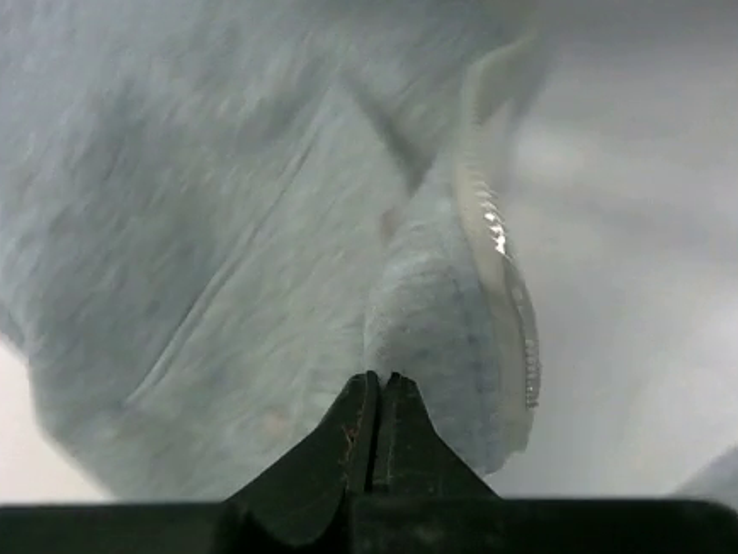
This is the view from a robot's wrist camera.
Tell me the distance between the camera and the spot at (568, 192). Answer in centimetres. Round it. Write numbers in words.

twenty-three centimetres

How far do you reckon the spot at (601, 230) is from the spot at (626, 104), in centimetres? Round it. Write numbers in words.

four centimetres

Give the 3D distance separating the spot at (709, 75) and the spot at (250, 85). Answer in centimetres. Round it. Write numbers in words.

fifteen centimetres

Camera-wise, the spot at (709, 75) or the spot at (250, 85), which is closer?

the spot at (709, 75)

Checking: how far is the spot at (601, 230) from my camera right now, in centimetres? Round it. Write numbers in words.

twenty-three centimetres

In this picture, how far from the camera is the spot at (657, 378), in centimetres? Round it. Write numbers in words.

twenty-three centimetres

